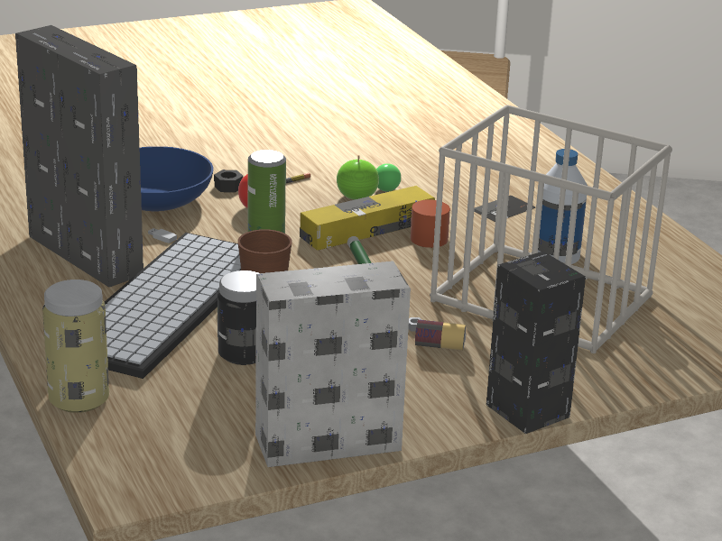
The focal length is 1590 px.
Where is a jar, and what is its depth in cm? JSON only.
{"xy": [237, 317], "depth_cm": 192.3}
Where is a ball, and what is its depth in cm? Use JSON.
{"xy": [388, 177], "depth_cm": 240.3}
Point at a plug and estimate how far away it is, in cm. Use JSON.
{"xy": [162, 235], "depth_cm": 225.1}
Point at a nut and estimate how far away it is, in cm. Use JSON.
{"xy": [227, 180], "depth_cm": 239.8}
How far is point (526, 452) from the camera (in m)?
1.857
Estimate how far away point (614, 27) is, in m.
4.411
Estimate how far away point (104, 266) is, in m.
2.118
